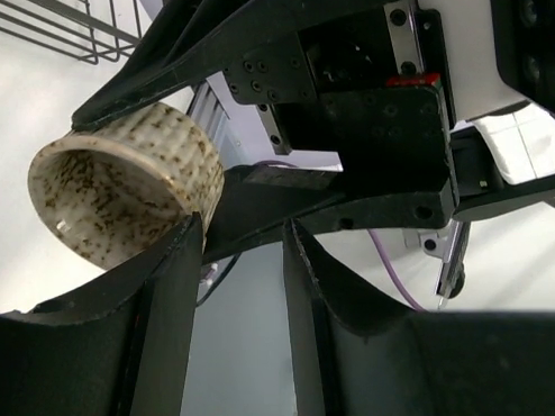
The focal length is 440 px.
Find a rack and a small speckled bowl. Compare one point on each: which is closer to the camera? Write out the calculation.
Rack: pixel (42, 0), depth ≈ 30.0 cm
Small speckled bowl: pixel (111, 187), depth ≈ 19.1 cm
Comparison: 19.1 < 30.0
Closer to the camera: small speckled bowl
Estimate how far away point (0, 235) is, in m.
0.35
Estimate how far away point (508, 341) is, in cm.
3.2
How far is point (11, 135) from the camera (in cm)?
38.2
